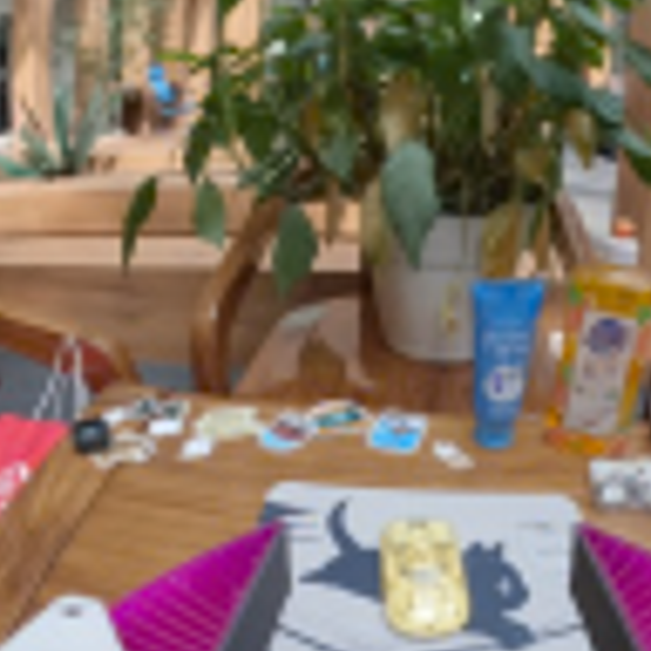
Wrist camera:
Depth reading at the spot at pixel (349,573)? Use m. Tell me briefly.
Roughly 0.405 m.

what is distance of the spot at pixel (511,159) to the camera
Use m. Tell me briefly.
It's 0.855 m away.

How far back from the lens is the spot at pixel (647,450)? Use m. Tell me briefly.
Maybe 0.503 m.

Where along the depth axis is the spot at pixel (356,281), counting from the camera? Use m. Tell me briefly.
About 1.562 m from the camera.

is the camera less than 3 m away from the spot at pixel (356,315)
(yes/no)
Yes.

Estimate how far from the lens the spot at pixel (396,159) is. Use m. Tell me briefly.
It's about 0.738 m away.

What's the camera depth reading for the spot at pixel (457,98)? Use m. Tell me briefly.
Looks like 0.935 m.

